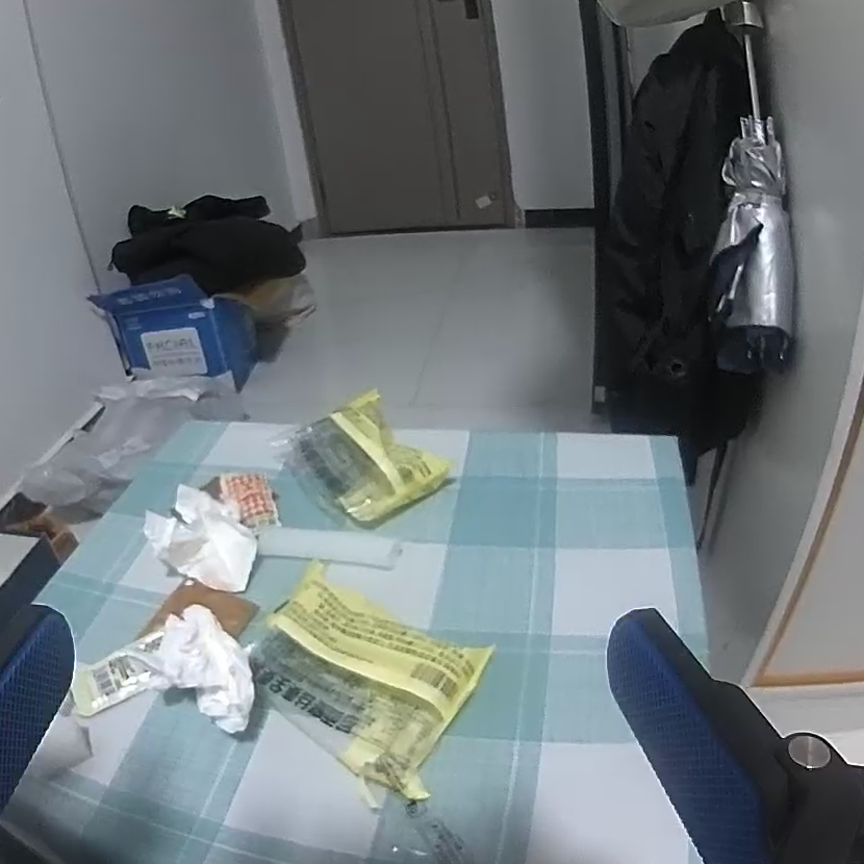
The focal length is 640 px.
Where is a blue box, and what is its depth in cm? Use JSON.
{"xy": [168, 327], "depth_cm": 143.1}
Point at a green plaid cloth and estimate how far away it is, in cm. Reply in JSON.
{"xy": [249, 848], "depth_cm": 24.5}
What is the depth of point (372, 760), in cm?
27.7
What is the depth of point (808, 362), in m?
0.42
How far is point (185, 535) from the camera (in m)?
0.38
